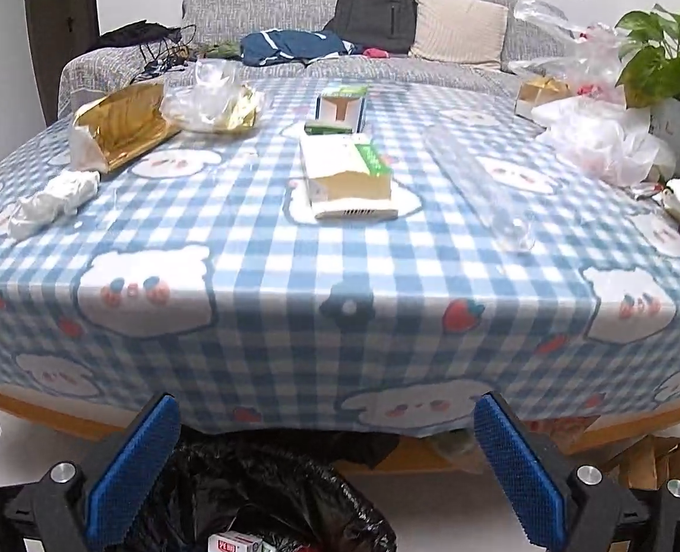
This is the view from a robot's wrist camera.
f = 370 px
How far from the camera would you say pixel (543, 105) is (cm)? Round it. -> approximately 45 centimetres
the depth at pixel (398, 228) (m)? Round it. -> approximately 0.25 metres
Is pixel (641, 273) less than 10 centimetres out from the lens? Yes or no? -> no
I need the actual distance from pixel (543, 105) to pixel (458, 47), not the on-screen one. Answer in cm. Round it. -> approximately 113 centimetres
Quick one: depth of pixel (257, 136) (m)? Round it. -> approximately 0.38 metres
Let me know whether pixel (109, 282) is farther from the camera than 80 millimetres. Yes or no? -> yes
